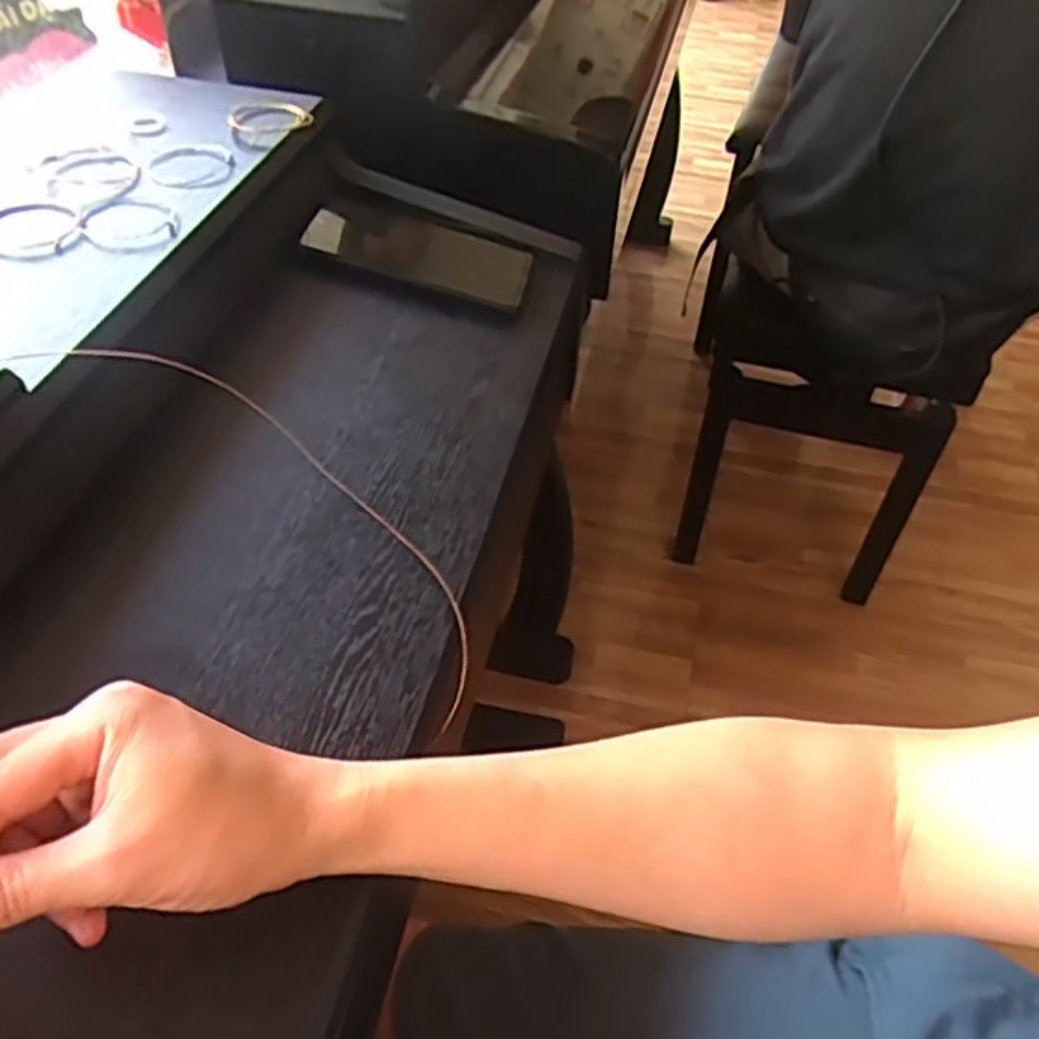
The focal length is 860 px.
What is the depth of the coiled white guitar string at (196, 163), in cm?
54.6
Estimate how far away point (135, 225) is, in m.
0.490
